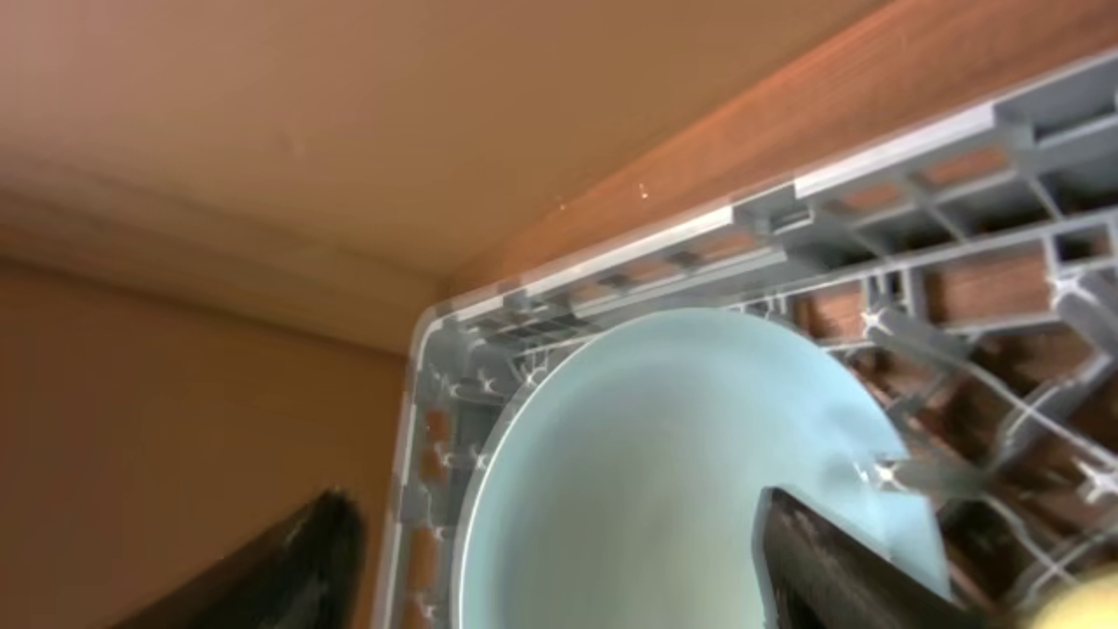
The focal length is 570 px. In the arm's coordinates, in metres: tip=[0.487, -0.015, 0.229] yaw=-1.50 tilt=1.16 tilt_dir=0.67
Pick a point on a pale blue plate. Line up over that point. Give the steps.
Pale blue plate: pixel (701, 409)
Where the gripper would land: (1016, 543)
Offset right in the picture ≈ -0.055 m
Offset up in the picture ≈ 0.046 m
Picture right, in the arm's axes = (cos(yaw), sin(yaw)) = (cos(-1.50), sin(-1.50)) = (0.071, -0.997)
Picture up, in the arm's axes = (-sin(yaw), cos(yaw)) = (0.997, 0.071)
Move = offset right × picture right + offset up × picture up = -0.055 × (0.071, -0.997) + 0.046 × (0.997, 0.071) = (0.042, 0.058) m
Goal = tip + move = (0.487, -0.015) + (0.042, 0.058) = (0.529, 0.043) m
Length of the move = √(0.042² + 0.058²) = 0.072 m
Lined up to begin with (within 0.02 m)? 0.072 ≥ 0.02, so no
